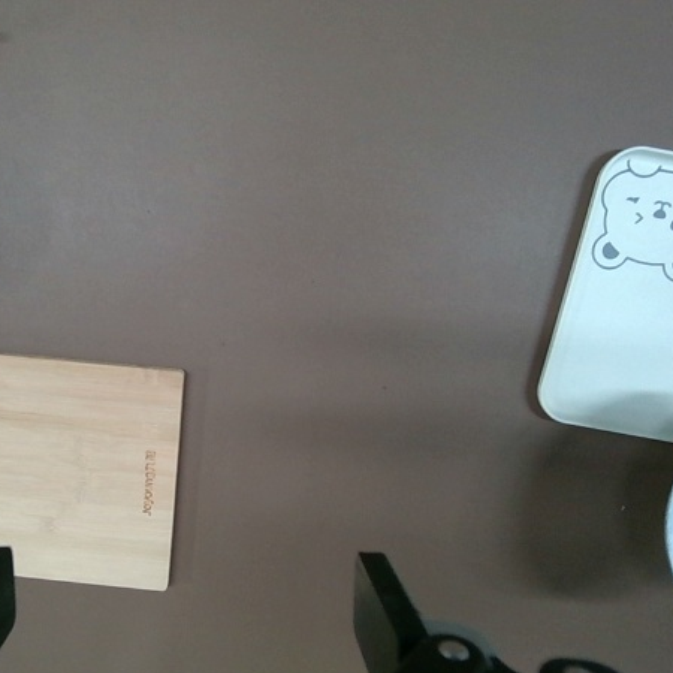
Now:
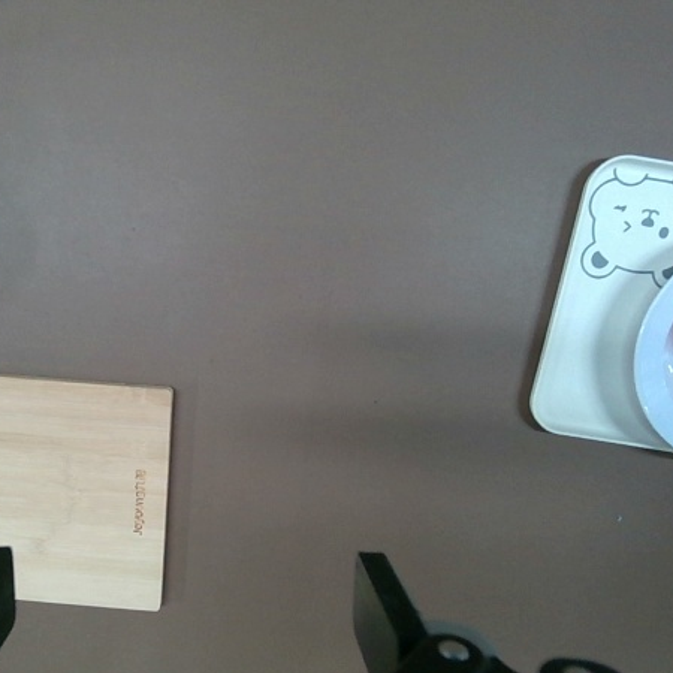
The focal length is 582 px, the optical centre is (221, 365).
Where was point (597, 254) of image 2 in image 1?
[608, 246]
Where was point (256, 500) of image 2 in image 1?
[264, 483]
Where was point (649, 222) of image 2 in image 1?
[661, 213]
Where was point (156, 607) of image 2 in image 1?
[163, 587]
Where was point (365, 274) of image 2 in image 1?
[378, 261]
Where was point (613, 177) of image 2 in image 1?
[627, 168]
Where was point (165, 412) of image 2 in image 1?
[176, 393]
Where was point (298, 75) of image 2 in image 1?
[315, 61]
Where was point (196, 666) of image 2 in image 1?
[201, 646]
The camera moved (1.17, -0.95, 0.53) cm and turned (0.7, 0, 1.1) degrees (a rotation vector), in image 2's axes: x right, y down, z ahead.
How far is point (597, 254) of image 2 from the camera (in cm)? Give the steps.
Match in image 1: (608, 246)
Lens distortion: small
Without the rotation = (608, 246) rotated by (-0.7, 0, -1.1) degrees = (605, 246)
Disparity in x = 605 − 597 = 8 px, too small to triangulate
Depth ≈ 54.6 cm
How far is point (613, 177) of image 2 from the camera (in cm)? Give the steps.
Match in image 1: (627, 168)
Lens distortion: small
Without the rotation = (627, 168) rotated by (-0.7, 0, -1.1) degrees = (622, 168)
Disparity in x = 622 − 613 = 9 px, too small to triangulate
Depth ≈ 53.3 cm
